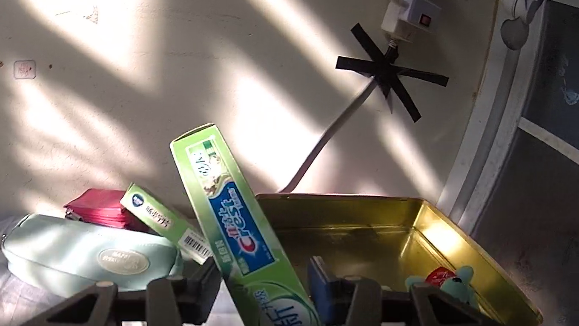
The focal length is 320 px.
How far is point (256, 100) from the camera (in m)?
0.406
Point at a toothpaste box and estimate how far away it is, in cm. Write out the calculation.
Location: (139, 202)
Endpoints: (160, 235), (177, 212)
Apparent size = √((177 − 160)² + (235 − 212)²) = 29 px
True size ≈ 2.9 cm
Distance = focal length × true size ÷ apparent size = 320 × 2.9 ÷ 29 = 32.0 cm
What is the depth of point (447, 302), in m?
0.077
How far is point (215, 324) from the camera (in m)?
0.293
